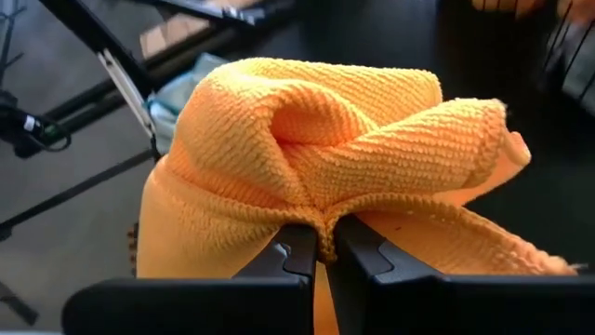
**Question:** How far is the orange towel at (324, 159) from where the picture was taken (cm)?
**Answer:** ~9.1 cm

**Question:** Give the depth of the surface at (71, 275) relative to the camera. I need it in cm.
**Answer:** ~143.3 cm

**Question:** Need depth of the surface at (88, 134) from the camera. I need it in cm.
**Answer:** ~184.1 cm

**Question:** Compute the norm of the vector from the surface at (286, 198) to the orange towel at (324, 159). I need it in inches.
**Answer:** ~0.6 in

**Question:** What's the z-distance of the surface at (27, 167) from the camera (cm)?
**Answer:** ~185.0 cm

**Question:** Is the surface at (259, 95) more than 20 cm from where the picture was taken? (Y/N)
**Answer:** N

